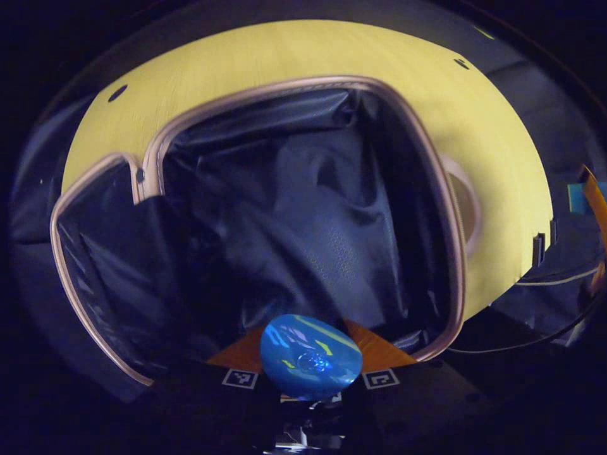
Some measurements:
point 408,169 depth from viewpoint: 14cm.
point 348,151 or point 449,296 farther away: Point 348,151.
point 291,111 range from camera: 13cm.
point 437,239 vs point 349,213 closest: Point 437,239.
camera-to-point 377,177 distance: 18cm.
